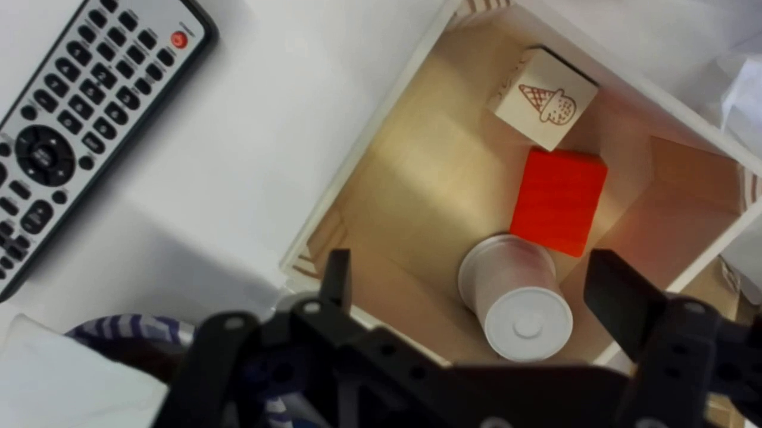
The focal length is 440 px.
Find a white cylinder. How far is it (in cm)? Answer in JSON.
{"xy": [509, 289], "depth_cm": 18.8}
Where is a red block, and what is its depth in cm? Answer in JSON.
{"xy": [564, 174], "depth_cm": 19.8}
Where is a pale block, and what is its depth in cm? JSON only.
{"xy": [543, 97], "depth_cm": 17.9}
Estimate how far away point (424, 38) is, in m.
0.200
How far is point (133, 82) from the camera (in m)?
0.201
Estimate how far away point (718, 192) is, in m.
0.167
